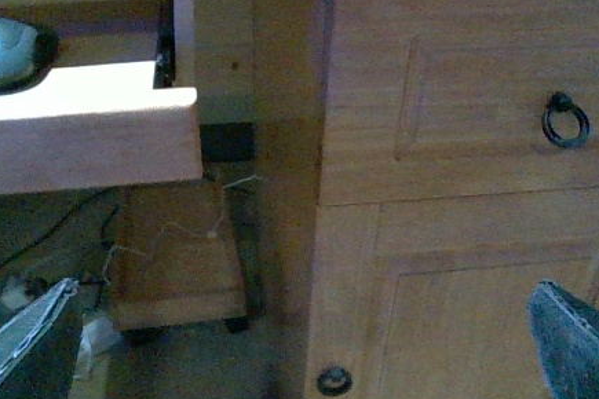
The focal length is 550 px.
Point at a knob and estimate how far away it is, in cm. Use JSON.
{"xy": [335, 380], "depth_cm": 62.3}
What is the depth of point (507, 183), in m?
0.499
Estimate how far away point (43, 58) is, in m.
0.363
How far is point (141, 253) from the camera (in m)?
1.121
